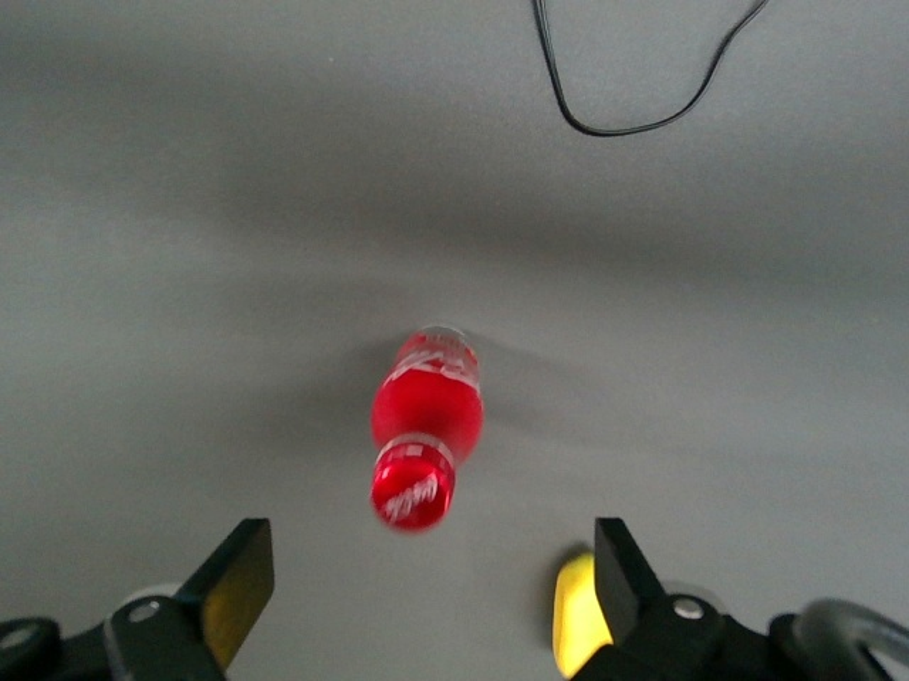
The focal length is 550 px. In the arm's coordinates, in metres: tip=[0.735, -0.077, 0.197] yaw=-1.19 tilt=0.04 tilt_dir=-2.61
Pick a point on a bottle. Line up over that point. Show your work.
Bottle: at (428, 407)
Going straight down, the gripper lands at: (431, 490)
Offset right in the image: about -0.004 m
Offset up in the image: about 0.015 m
Image right, in the arm's axes = (cos(yaw), sin(yaw)) = (cos(-1.19), sin(-1.19)) = (0.372, -0.928)
Image up, in the arm's axes = (-sin(yaw), cos(yaw)) = (0.928, 0.372)
Move = offset right * image right + offset up * image up = -0.004 * (0.372, -0.928) + 0.015 * (0.928, 0.372) = (0.012, 0.009) m
Target = tip + move = (0.735, -0.077) + (0.012, 0.009) = (0.747, -0.068) m
Distance to move = sqrt(0.012^2 + 0.009^2) = 0.015 m
Already lined up (within 0.02 m)? 0.015 < 0.02, so yes
